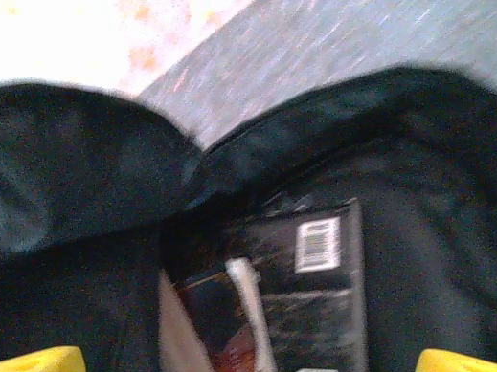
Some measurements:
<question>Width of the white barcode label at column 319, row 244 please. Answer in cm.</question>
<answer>3.3</answer>
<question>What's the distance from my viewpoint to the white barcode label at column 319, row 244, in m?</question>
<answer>0.273</answer>
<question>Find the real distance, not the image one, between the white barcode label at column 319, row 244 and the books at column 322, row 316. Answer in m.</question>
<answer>0.052</answer>
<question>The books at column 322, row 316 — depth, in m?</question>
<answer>0.252</answer>
